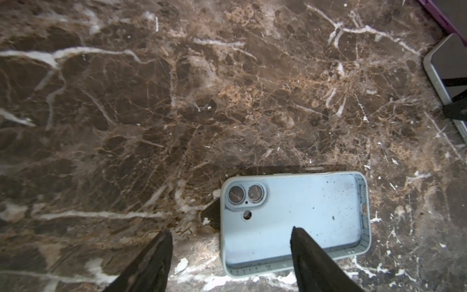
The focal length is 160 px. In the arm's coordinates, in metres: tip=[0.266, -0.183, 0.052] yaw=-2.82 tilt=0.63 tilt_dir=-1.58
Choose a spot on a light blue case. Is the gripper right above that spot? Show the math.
Light blue case: pixel (320, 203)
Spot straight below the gripper: (217, 218)
Error right in the image ≈ 0.100 m
Error up in the image ≈ 0.007 m
Image right, in the arm's axes = (cos(yaw), sin(yaw)) = (cos(-2.82), sin(-2.82)) = (-0.949, -0.316)
Image up, in the arm's axes = (-sin(yaw), cos(yaw)) = (0.316, -0.949)
Move = error right × image right + error up × image up = 0.100 × (-0.949, -0.316) + 0.007 × (0.316, -0.949) = (-0.093, -0.038) m
Goal = tip + move = (0.266, -0.183) + (-0.093, -0.038) = (0.173, -0.221) m
Distance to move = √((-0.093)² + (-0.038)²) = 0.100 m
Lined up (within 0.02 m)? 0.100 ≥ 0.02, so no
